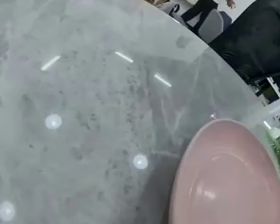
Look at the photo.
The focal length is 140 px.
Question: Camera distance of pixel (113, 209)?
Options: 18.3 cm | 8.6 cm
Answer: 8.6 cm

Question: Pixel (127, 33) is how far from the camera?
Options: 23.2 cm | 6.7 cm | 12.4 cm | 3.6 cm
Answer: 23.2 cm

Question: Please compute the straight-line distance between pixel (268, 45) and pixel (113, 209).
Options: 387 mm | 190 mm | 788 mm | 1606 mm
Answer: 788 mm

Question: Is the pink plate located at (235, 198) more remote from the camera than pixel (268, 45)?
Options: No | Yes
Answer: No

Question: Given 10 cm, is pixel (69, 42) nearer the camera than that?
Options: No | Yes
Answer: No

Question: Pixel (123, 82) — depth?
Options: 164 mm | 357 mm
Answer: 164 mm

